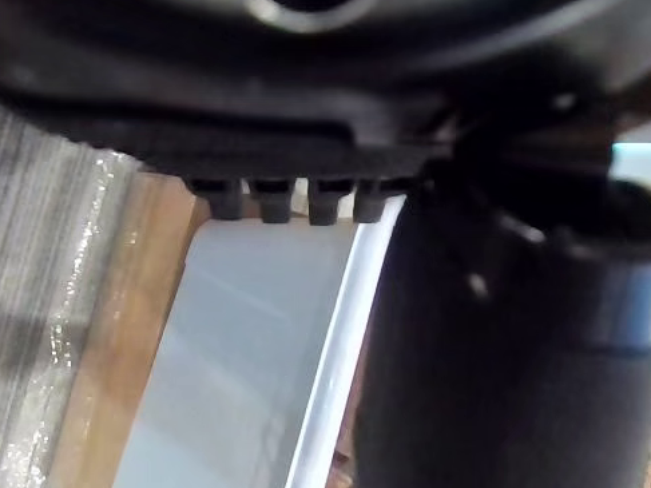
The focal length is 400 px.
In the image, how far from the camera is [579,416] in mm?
45

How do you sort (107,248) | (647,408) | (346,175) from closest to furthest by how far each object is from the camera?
1. (647,408)
2. (346,175)
3. (107,248)

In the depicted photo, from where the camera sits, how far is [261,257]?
0.442 m

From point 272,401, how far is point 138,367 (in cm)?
31.2

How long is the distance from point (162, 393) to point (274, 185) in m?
0.504

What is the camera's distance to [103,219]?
0.671 m

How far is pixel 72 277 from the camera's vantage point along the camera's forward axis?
648mm

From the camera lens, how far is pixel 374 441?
0.064m

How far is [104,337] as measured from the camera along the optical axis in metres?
0.658

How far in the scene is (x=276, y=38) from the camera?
0.150ft

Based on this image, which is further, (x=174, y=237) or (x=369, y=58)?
(x=174, y=237)

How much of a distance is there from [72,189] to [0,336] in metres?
0.250

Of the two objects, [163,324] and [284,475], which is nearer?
[284,475]

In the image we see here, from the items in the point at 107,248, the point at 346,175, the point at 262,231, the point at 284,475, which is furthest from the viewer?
the point at 107,248

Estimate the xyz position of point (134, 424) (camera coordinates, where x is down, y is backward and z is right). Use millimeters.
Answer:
(262, -557, -276)

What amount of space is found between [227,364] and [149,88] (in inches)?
16.94

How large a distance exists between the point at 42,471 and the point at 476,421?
88.6 centimetres

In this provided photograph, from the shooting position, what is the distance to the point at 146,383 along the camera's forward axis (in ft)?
1.850

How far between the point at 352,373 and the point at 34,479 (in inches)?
26.88

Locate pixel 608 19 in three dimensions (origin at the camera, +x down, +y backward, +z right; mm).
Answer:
(-24, -44, 30)

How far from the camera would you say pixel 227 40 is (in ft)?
0.150

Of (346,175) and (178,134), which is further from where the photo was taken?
(346,175)

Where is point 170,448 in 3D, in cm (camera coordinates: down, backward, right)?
(25.6, -48.4, -19.4)
